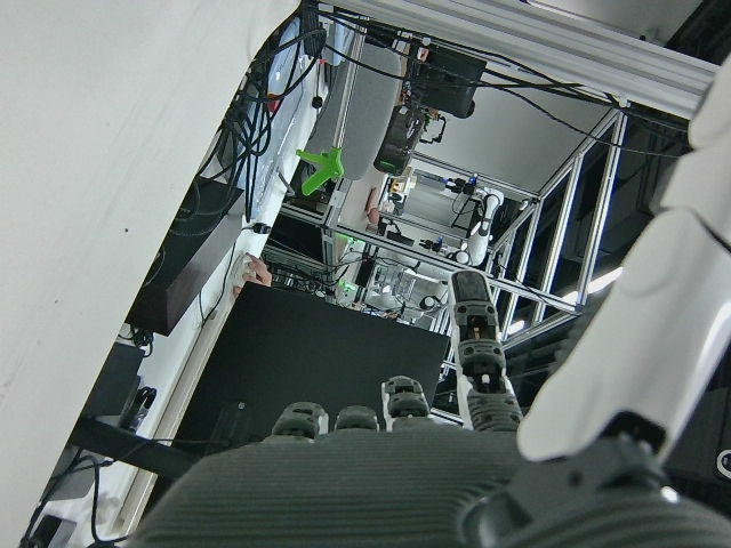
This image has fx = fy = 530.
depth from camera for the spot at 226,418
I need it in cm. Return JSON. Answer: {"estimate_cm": 71.2}
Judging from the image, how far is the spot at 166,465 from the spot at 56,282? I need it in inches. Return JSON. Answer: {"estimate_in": 11.7}
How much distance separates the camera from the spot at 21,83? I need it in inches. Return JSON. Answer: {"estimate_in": 11.3}
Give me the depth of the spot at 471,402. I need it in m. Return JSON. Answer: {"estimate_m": 0.176}
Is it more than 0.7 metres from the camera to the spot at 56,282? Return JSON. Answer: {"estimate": false}
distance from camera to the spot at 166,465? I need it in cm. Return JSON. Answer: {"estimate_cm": 59.1}
